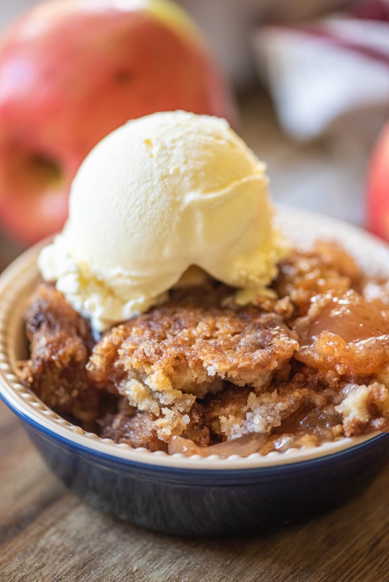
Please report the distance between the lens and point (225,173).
approx. 24.4 centimeters
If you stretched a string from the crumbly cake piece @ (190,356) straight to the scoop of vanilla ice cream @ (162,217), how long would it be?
approx. 3.7 centimeters
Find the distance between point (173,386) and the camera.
approx. 22.5 centimeters
